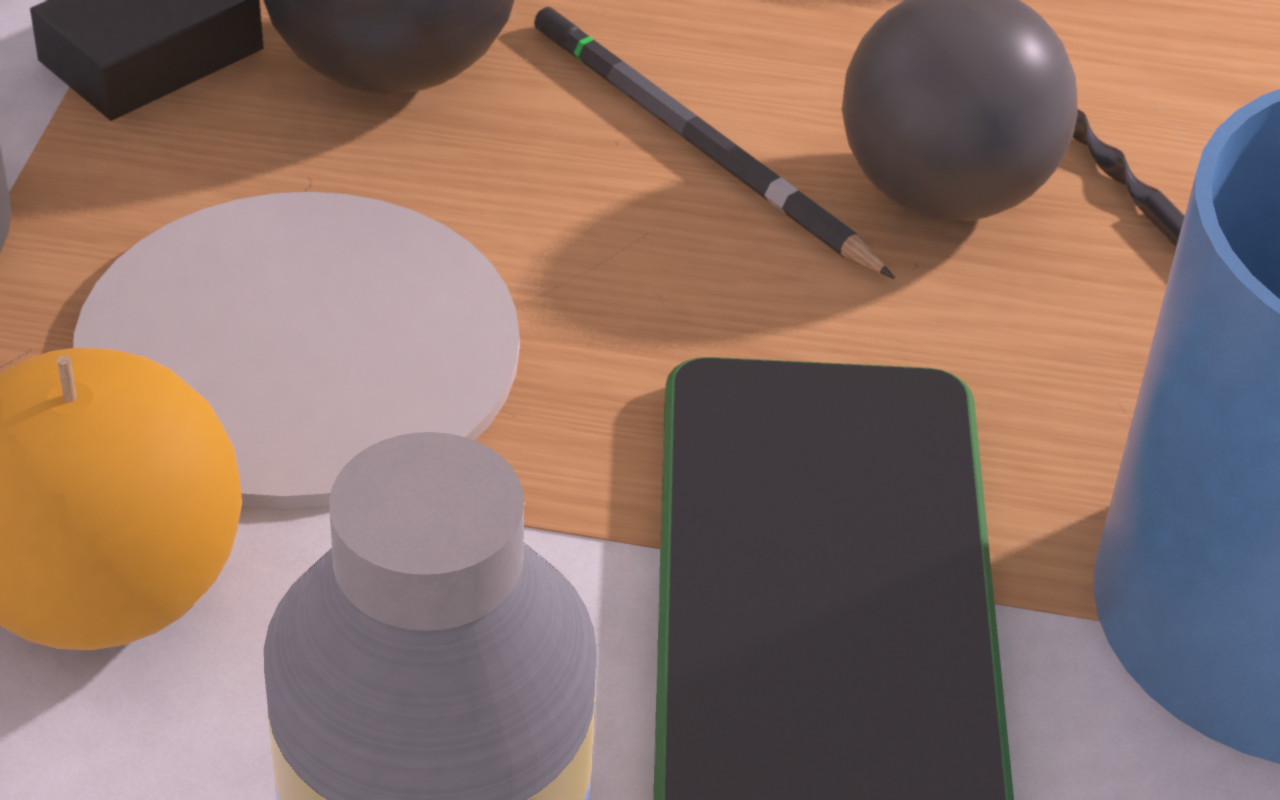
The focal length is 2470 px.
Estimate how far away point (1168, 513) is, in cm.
47.9
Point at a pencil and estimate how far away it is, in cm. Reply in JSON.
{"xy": [708, 140], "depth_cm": 62.1}
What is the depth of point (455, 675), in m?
0.383
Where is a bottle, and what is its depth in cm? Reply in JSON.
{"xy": [430, 642], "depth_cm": 38.1}
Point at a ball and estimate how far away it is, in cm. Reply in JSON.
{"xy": [959, 106], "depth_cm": 57.2}
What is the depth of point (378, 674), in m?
0.383
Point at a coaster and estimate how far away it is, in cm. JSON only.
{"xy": [314, 330], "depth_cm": 56.8}
